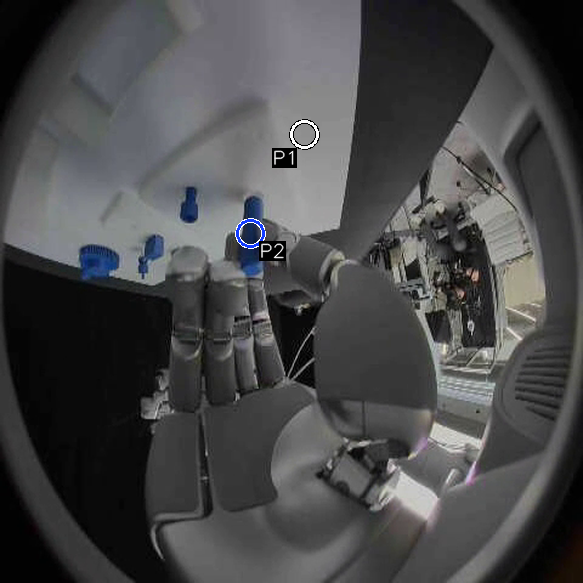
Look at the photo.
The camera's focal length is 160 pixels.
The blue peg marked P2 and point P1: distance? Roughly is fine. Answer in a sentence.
Measured in 3D, the distance from the blue peg marked P2 to point P1 is 7 cm.
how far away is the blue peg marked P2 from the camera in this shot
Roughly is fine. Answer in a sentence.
From where the picture was taken, the blue peg marked P2 is about 12 cm away.
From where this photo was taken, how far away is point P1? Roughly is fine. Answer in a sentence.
Looking through the camera, point P1 is about 9 cm away.
